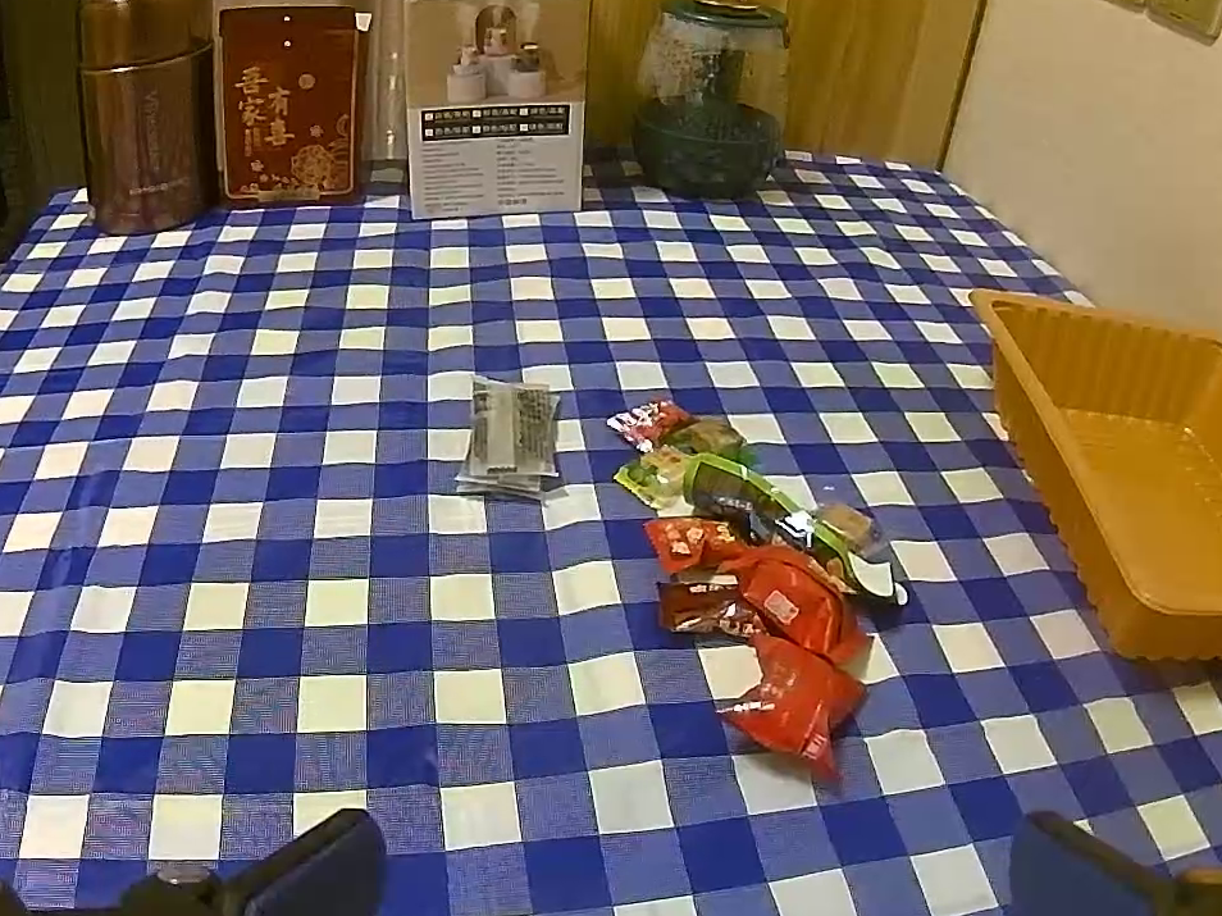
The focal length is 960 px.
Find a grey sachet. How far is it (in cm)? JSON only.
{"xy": [509, 437], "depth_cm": 46.3}
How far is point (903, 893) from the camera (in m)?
0.33
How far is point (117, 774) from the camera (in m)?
0.31
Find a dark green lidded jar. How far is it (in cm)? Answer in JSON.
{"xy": [710, 98], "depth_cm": 68.4}
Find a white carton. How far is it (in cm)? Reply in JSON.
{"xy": [498, 91], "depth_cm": 61.8}
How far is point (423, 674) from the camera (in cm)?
37.3
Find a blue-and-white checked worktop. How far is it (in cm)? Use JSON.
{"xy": [214, 597], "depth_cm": 38.3}
